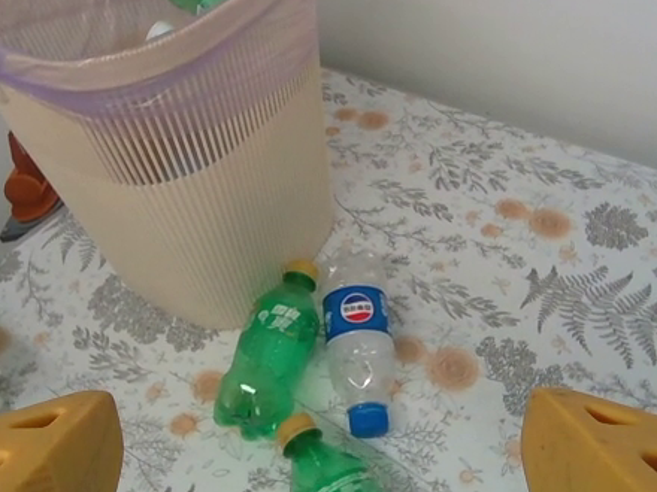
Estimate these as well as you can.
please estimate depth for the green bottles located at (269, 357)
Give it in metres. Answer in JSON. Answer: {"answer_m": 0.472}
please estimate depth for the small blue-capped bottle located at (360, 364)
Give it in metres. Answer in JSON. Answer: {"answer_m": 0.466}
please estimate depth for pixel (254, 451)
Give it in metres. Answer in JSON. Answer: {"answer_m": 0.476}
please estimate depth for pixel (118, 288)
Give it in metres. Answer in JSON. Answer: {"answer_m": 0.612}
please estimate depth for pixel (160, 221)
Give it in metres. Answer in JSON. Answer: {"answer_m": 0.435}
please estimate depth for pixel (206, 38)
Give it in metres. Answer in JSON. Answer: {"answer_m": 0.347}
